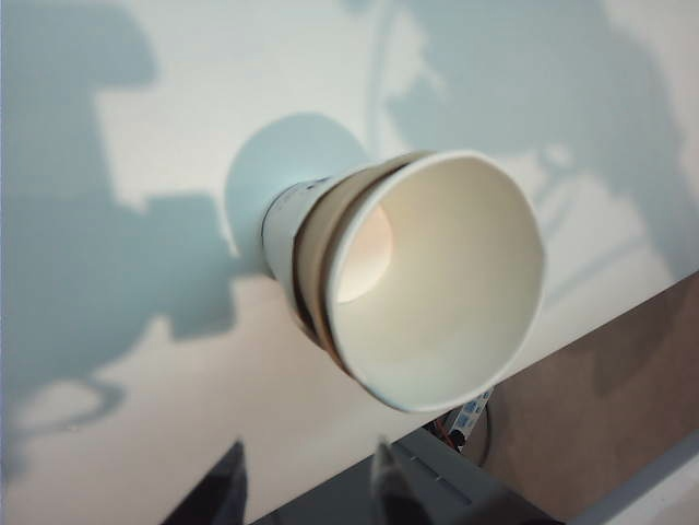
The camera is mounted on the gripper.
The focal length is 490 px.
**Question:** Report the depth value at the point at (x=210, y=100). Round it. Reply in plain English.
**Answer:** The point at (x=210, y=100) lies at roughly 22cm from the camera.

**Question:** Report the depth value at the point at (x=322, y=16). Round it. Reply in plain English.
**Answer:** The point at (x=322, y=16) lies at roughly 23cm from the camera.

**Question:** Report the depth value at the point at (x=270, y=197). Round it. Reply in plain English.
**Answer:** The point at (x=270, y=197) lies at roughly 24cm from the camera.

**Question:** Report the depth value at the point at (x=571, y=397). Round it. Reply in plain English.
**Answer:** The point at (x=571, y=397) lies at roughly 144cm from the camera.

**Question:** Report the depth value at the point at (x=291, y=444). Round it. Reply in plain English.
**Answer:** The point at (x=291, y=444) lies at roughly 27cm from the camera.

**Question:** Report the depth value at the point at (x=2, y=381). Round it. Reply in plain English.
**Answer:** The point at (x=2, y=381) lies at roughly 21cm from the camera.

